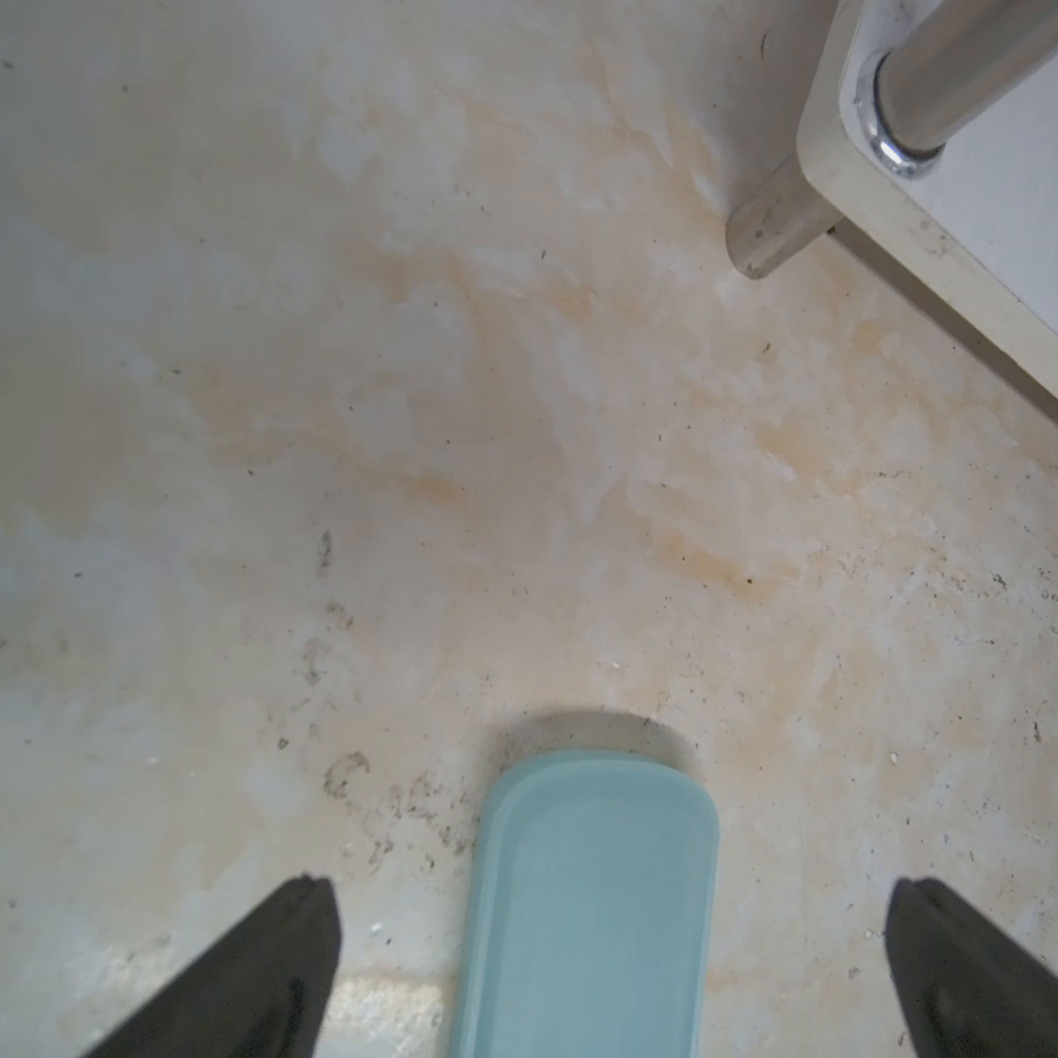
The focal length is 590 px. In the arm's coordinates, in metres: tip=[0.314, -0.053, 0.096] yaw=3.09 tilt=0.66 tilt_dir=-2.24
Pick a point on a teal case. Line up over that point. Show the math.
Teal case: at (600, 831)
Going straight down, the gripper lands at: (476, 763)
Offset right in the image ~ 0.032 m
Offset up in the image ~ -0.017 m
Image right, in the arm's axes = (cos(yaw), sin(yaw)) = (cos(3.09), sin(3.09)) = (-0.999, 0.052)
Image up, in the arm's axes = (-sin(yaw), cos(yaw)) = (-0.052, -0.999)
Move = offset right * image right + offset up * image up = 0.032 * (-0.999, 0.052) + (-0.017) * (-0.052, -0.999) = (-0.031, 0.019) m
New position = tip + move = (0.314, -0.053) + (-0.031, 0.019) = (0.283, -0.034) m
Distance to move = sqrt((-0.031)**2 + 0.019**2) = 0.036 m
Lined up already (within 0.02 m)? 0.036 >= 0.02, so no
